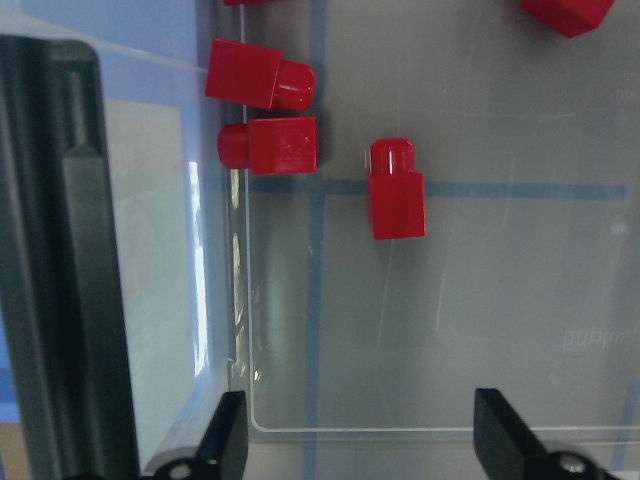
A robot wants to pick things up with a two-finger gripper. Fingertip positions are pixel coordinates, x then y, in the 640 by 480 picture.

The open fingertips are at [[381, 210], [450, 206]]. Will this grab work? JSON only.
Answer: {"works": false, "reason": "finger_hits_object"}

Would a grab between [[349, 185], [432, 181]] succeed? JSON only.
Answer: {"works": true}

